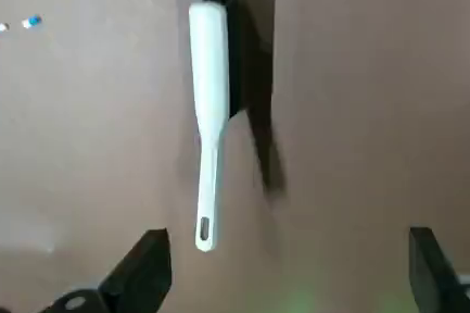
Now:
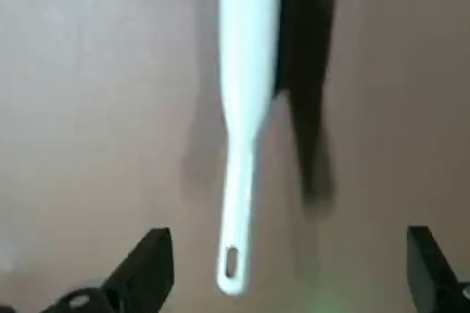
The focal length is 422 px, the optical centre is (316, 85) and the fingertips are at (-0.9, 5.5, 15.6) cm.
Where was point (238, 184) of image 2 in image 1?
[207, 174]
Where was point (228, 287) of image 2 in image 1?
[203, 246]
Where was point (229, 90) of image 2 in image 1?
[199, 112]
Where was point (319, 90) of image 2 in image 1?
[269, 111]
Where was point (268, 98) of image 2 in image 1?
[227, 117]
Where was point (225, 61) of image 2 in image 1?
[196, 93]
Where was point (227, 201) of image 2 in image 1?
[200, 186]
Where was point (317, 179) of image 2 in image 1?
[272, 176]
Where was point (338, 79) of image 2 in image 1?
[281, 103]
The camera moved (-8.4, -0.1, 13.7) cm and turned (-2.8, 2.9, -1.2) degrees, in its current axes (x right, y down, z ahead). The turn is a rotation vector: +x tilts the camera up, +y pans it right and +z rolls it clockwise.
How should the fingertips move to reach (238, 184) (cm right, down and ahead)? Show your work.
Same point in image 1: (207, 174)
Lens distortion: small
With the camera's turn undone = (207, 174) rotated by (2.8, -2.9, 1.2) degrees = (183, 151)
Shift in x = 183 - 238 = -55 px
Pixels from centre = 183 - 316 = -133 px
Depth = (focal length × move right - pixels from centre × move ahead) / shift = (422 × (-8.4) - (-133) × 13.7) / (-55) = (-3544.8 - (-1822.1)) / (-55) = -1722.7 / (-55) = 31.3 cm
Right of the camera = (x - centre x) × depth / focal length = (238 - 316) × 31.3 / 422 = -5.8 cm
Down from the camera = (y - centre y) × depth / focal length = (184 - 85) × 31.3 / 422 = 7.3 cm
From the fingertips = (right, down, depth) - fingertips = (-5.8, 7.3, 31.3) - (-0.9, 5.5, 15.6) = (-4.9, 1.8, 15.7) cm
Between the fingers? no
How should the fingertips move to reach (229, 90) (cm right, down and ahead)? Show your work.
Same point in image 1: (199, 112)
Lens distortion: small
With the camera's turn undone = (199, 112) rotated by (2.8, -2.9, 1.2) degrees = (176, 89)
Shift in x = 176 - 229 = -53 px
Pixels from centre = 176 - 316 = -140 px
Depth = (focal length × move right - pixels from centre × move ahead) / shift = (422 × (-8.4) - (-140) × 13.7) / (-53) = (-3544.8 - (-1918)) / (-53) = -1626.8 / (-53) = 30.7 cm
Right of the camera = (x - centre x) × depth / focal length = (229 - 316) × 30.7 / 422 = -6.3 cm
Down from the camera = (y - centre y) × depth / focal length = (90 - 85) × 30.7 / 422 = 0.4 cm
From the fingertips = (right, down, depth) - fingertips = (-6.3, 0.4, 30.7) - (-0.9, 5.5, 15.6) = (-5.4, -5.1, 15.1) cm
Between the fingers? no
